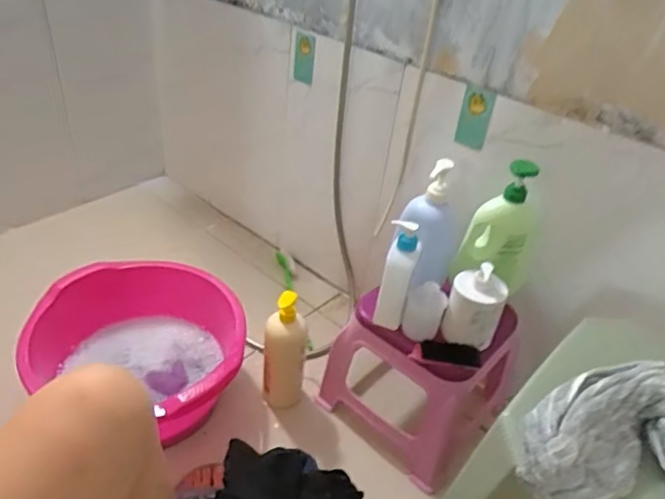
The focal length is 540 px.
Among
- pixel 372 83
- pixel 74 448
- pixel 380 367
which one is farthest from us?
pixel 380 367

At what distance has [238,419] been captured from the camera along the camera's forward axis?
3.768 ft

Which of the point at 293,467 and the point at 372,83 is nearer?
the point at 293,467

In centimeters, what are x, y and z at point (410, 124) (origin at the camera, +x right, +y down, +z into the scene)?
(15.4, -24.9, 107.1)

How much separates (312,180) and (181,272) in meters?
0.467

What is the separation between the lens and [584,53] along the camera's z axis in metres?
0.808

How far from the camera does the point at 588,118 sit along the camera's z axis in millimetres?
849

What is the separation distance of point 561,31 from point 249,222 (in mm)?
1011

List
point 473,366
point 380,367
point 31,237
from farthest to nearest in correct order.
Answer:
point 31,237 > point 380,367 > point 473,366

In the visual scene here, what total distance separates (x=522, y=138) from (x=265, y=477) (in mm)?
683

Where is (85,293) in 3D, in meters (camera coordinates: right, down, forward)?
(-0.539, 0.096, 1.140)

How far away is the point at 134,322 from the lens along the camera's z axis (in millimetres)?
1165

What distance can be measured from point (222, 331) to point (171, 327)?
113mm

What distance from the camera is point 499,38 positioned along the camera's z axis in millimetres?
883

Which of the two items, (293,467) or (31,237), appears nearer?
(293,467)

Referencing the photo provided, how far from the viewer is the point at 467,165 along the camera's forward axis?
101.9 cm

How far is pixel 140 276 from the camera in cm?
114.1

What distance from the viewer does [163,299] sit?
117.5 centimetres

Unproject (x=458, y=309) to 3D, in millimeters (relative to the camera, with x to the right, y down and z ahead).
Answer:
(211, 100, 909)

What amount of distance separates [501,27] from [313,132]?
0.566 m

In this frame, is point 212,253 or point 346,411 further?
point 212,253

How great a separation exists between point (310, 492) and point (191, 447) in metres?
0.474

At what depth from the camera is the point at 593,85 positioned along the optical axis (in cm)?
82.2
